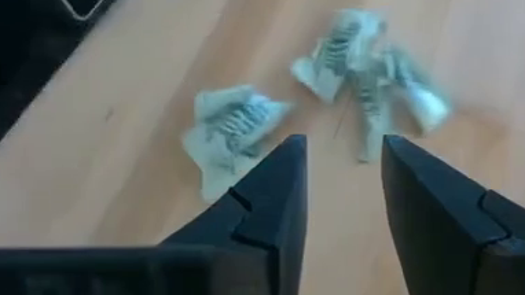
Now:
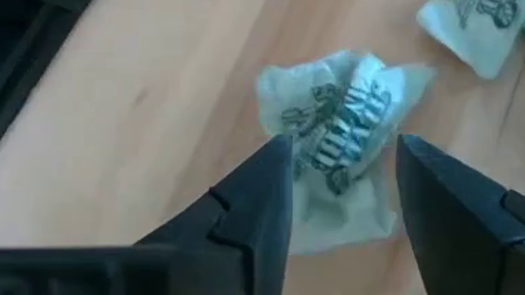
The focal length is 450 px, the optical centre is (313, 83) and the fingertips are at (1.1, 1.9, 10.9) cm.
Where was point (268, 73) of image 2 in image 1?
[202, 93]
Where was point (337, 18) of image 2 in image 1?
[243, 66]
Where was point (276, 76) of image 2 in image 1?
[207, 95]
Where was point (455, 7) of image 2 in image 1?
[313, 64]
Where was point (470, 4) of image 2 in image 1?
[321, 62]
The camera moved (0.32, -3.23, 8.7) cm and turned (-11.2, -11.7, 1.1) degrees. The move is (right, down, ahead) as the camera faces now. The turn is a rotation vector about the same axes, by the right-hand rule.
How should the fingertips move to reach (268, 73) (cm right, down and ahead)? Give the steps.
In image 1: (202, 93)
Lens distortion: small
With the camera's turn undone = (202, 93) rotated by (11.2, 11.7, -1.1) degrees = (295, 6)
Parallax in y = 6 - 73 = -67 px
Pixels from centre = 6 - 83 = -77 px
Depth = (focal length * move down - pixels from centre * move ahead) / parallax = (450 * (-3.23) - (-77) * 8.7) / (-67) = (-1453.5 - (-669.9)) / (-67) = -783.6 / (-67) = 11.7 cm
Right of the camera = (x - centre x) * depth / focal length = (268 - 313) * 11.7 / 450 = -1.2 cm
Down from the camera = (y - centre y) * depth / focal length = (73 - 83) * 11.7 / 450 = -0.3 cm
Offset = (right, down, depth) - fingertips = (-1.2, -0.3, 11.7) - (1.1, 1.9, 10.9) = (-2.3, -2.2, 0.8) cm
Is that point where the fingertips would close? maybe
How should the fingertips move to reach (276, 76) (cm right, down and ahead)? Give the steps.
In image 1: (207, 95)
Lens distortion: small
With the camera's turn undone = (207, 95) rotated by (11.2, 11.7, -1.1) degrees = (300, 8)
Parallax in y = 8 - 76 = -68 px
Pixels from centre = 8 - 83 = -75 px
Depth = (focal length * move down - pixels from centre * move ahead) / parallax = (450 * (-3.23) - (-75) * 8.7) / (-68) = (-1453.5 - (-652.5)) / (-68) = -801 / (-68) = 11.8 cm
Right of the camera = (x - centre x) * depth / focal length = (276 - 313) * 11.8 / 450 = -1.0 cm
Down from the camera = (y - centre y) * depth / focal length = (76 - 83) * 11.8 / 450 = -0.2 cm
Offset = (right, down, depth) - fingertips = (-1.0, -0.2, 11.8) - (1.1, 1.9, 10.9) = (-2.1, -2.1, 0.9) cm
Is that point where the fingertips would close? maybe
